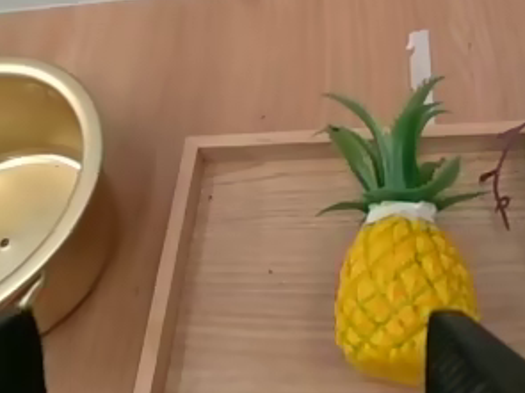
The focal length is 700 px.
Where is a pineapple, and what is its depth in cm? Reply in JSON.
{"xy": [403, 269], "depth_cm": 26.9}
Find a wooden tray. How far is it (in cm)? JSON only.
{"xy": [244, 368], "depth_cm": 31.7}
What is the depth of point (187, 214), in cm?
35.9
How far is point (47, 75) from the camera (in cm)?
36.3
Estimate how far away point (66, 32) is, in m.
0.49
